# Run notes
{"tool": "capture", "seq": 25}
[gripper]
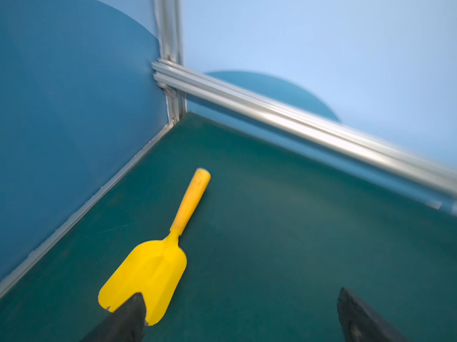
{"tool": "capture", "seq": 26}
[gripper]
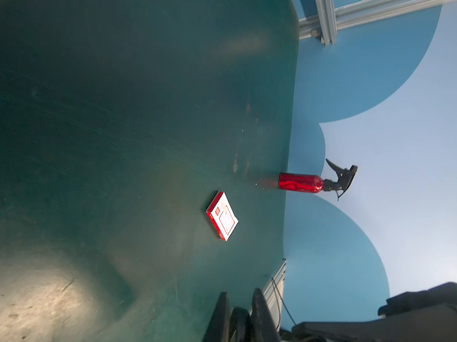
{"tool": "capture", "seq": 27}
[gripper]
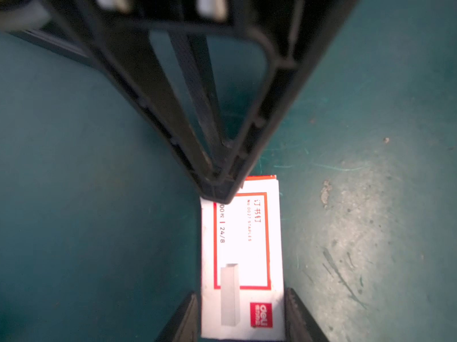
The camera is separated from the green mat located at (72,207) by 122 millimetres.
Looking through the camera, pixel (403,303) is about 82 millimetres away.
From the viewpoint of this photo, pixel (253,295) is 89 millimetres away.
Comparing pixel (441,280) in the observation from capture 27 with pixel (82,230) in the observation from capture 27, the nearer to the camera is pixel (441,280) in the observation from capture 27.
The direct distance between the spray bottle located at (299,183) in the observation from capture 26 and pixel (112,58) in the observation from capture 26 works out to 456 millimetres.
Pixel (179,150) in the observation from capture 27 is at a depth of 74 millimetres.
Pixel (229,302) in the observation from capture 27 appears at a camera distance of 91 millimetres.
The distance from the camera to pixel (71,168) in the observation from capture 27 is 128 millimetres.
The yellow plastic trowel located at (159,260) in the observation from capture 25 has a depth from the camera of 228 millimetres.
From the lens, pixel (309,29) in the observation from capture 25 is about 317 millimetres away.
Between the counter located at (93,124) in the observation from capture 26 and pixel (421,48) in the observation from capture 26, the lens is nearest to the counter located at (93,124) in the observation from capture 26.
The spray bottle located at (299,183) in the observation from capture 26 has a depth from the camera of 501 millimetres.
